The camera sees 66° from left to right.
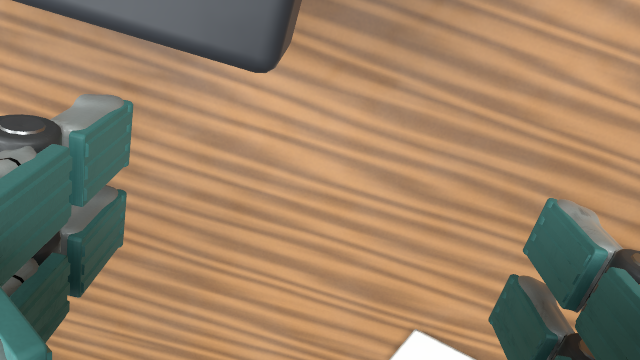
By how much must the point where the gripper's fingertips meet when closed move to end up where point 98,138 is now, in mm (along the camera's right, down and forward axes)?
(-54, -22, -34)

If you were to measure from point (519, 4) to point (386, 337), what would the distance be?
29.1 centimetres

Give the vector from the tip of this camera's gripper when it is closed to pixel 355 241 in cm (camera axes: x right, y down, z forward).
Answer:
(2.7, 3.8, 25.3)

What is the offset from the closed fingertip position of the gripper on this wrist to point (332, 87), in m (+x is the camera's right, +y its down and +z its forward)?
(0.006, -0.079, 0.204)

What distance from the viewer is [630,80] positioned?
344mm

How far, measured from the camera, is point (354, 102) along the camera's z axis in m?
0.36

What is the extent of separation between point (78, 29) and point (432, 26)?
245mm

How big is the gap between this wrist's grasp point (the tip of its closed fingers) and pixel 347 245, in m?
0.26

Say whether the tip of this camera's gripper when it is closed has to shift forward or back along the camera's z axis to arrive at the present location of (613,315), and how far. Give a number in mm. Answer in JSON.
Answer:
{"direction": "back", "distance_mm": 40}

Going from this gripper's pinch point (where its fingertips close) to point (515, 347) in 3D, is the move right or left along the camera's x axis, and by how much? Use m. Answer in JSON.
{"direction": "right", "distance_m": 0.055}

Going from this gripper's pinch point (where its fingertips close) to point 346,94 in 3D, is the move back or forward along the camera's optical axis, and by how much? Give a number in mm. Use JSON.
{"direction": "forward", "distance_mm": 205}

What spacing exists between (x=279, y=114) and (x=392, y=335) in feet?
0.73

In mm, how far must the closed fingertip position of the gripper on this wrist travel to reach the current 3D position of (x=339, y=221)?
248

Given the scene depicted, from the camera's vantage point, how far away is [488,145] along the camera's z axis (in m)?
0.37

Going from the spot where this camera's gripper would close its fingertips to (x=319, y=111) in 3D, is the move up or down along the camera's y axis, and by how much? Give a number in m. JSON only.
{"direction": "up", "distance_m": 0.062}

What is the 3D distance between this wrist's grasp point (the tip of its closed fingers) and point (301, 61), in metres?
0.22

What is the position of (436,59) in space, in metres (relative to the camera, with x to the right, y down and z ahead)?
(0.081, -0.084, 0.343)

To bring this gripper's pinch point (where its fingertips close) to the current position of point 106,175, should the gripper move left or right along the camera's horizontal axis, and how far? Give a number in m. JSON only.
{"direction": "left", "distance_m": 0.057}

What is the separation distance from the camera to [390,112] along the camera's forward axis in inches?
14.12

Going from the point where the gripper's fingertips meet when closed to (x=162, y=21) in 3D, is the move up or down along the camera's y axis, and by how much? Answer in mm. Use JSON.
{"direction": "up", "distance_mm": 68}
